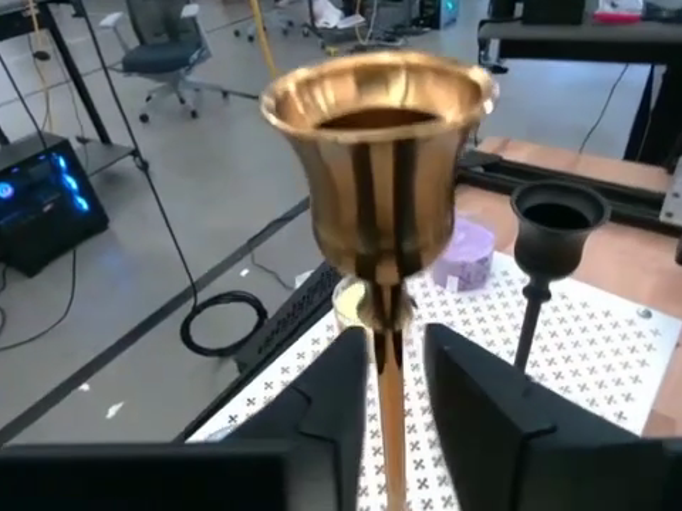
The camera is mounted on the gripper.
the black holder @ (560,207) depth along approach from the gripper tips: 7 centimeters
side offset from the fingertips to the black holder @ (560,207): Right 7 centimeters
